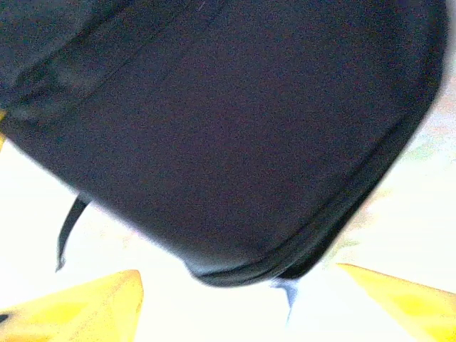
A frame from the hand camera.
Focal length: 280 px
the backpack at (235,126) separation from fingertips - 4.3 inches
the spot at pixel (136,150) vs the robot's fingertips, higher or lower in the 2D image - higher
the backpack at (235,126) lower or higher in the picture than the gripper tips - higher
